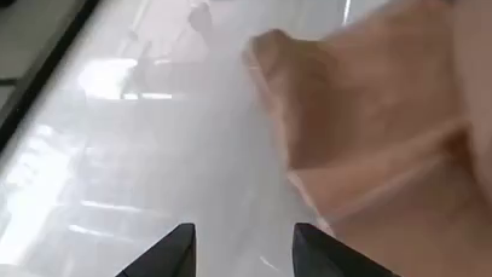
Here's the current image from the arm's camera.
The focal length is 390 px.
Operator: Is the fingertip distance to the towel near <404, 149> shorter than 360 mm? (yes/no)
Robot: Yes
